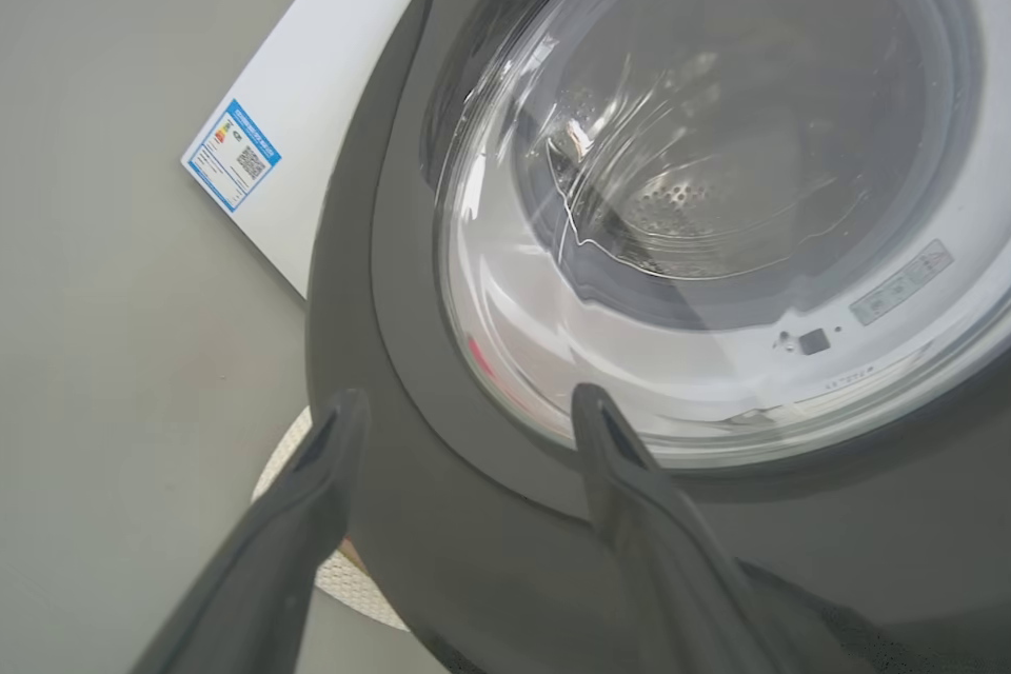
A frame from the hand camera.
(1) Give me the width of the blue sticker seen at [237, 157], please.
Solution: About 0.074 m
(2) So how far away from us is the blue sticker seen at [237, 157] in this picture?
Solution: About 0.554 m
